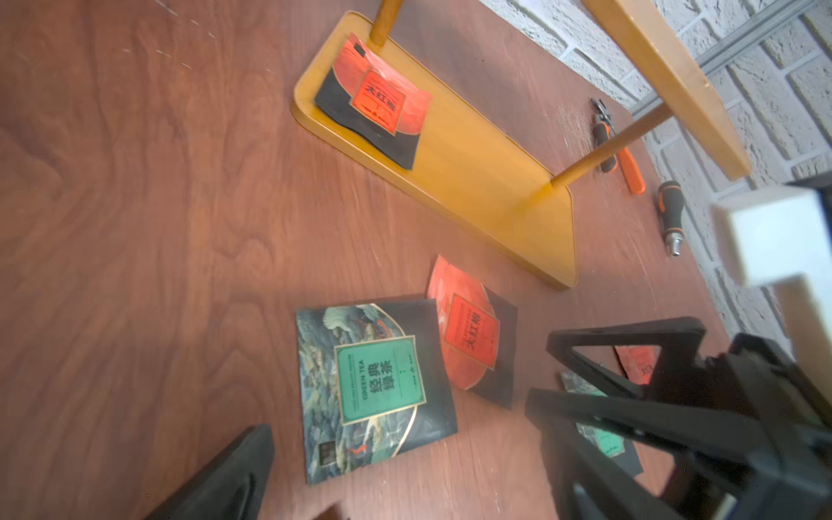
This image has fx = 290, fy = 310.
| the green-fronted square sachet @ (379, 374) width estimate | 2.0 inches |
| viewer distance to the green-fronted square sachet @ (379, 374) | 6.6 inches |
